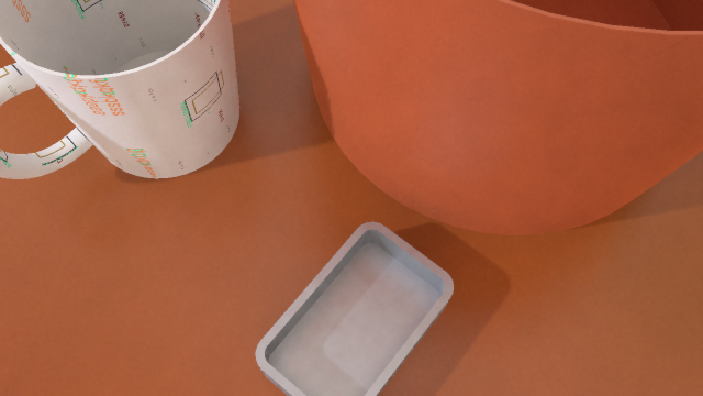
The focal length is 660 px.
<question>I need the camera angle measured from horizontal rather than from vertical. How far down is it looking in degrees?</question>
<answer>66</answer>
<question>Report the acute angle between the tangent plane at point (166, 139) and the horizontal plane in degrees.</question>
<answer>85</answer>
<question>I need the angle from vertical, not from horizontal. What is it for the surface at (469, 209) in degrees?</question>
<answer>5</answer>
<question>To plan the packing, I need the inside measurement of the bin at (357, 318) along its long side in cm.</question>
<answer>6.7</answer>
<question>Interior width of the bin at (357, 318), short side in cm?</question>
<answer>3.9</answer>
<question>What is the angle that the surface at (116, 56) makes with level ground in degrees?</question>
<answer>85</answer>
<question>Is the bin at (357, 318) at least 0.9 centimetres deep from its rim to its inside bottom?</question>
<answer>Yes.</answer>
